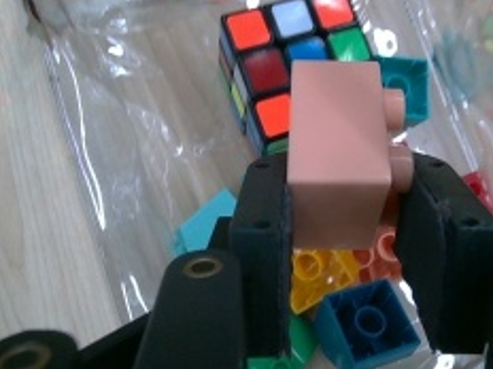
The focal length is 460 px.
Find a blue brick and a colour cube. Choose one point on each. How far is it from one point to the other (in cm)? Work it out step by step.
Blue brick: at (368, 338), depth ≈ 18.8 cm
Colour cube: at (300, 28), depth ≈ 18.9 cm
Difference in the image plane ≈ 13.0 cm
Depth difference = 18.9 − 18.8 = 0.1 cm
Total distance = √(difference in the image plane² + depth difference²) = √(13.0² + 0.1²) = 13.0 cm
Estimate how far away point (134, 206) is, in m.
0.219
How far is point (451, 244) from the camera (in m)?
0.072
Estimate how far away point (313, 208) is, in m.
0.090
